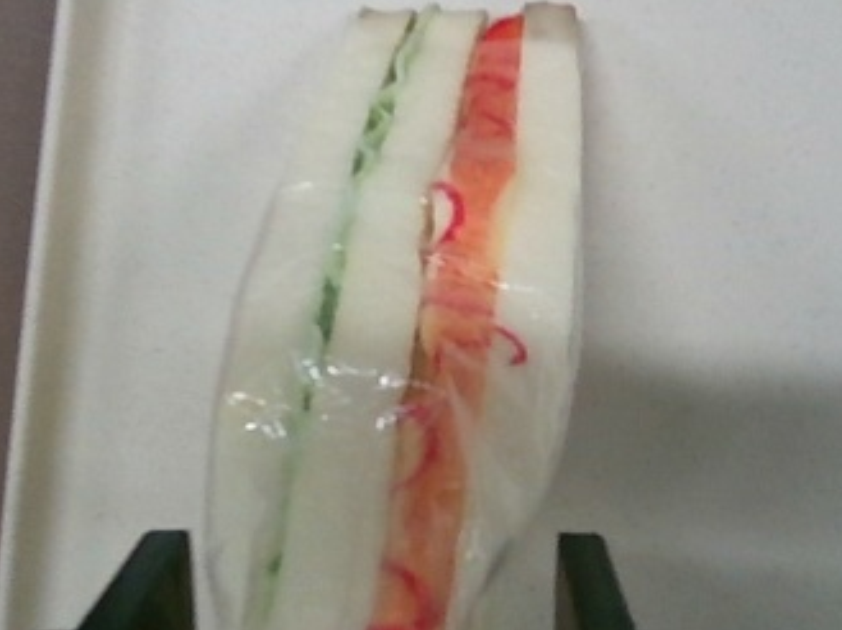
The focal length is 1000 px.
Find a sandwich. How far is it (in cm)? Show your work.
Location: (392, 400)
Edge pixels: (212, 405), (560, 455)
Apparent span = √((560 - 212)² + (455 - 405)²) = 352 px
Physical span ≈ 5.2 cm
Distance from the camera = focal length · physical span / apparent span = 1000 · 5.2 / 352 = 14.8 cm
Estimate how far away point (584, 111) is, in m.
0.211
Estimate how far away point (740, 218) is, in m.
0.210
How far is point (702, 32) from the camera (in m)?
0.209
